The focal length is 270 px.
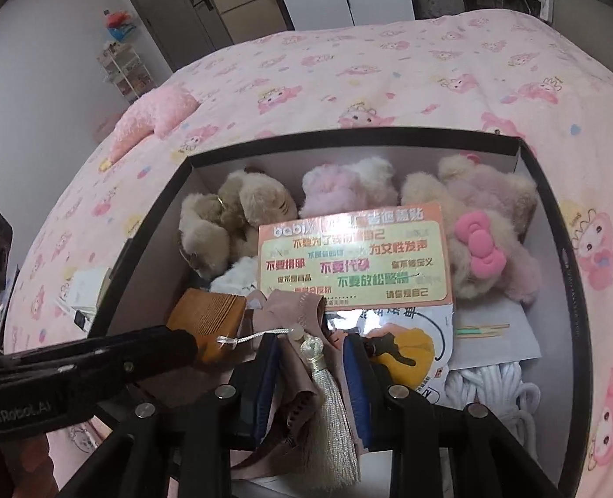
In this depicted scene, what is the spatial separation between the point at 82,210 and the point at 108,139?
549 millimetres

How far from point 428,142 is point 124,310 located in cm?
26.5

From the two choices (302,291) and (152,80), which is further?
(152,80)

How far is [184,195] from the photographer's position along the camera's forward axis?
0.236 metres

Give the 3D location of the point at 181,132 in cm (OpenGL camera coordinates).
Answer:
(-26.8, 25.6, -49.8)

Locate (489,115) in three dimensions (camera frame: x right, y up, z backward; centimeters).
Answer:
(21.9, 16.8, -24.3)

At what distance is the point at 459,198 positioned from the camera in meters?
0.129

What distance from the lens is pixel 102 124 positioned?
1.620 metres

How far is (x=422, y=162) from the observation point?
178mm

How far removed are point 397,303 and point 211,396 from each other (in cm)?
9.4

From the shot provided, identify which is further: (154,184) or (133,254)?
(154,184)

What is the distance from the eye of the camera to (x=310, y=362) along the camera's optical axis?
11.5 centimetres

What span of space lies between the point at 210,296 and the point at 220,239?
5.2 cm

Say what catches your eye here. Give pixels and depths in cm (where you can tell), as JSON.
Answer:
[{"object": "sticker card", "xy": [352, 256], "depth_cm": 14.0}, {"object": "wooden comb", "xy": [208, 321], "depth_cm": 14.9}, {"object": "brown pouch", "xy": [289, 317], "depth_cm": 13.1}, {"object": "black-rimmed box", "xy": [569, 251]}, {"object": "cream tassel", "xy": [330, 413], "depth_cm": 10.0}]

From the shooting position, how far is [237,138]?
39.1 centimetres

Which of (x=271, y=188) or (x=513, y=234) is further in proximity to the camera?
(x=271, y=188)

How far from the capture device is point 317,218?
154mm

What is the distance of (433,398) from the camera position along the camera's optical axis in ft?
0.341
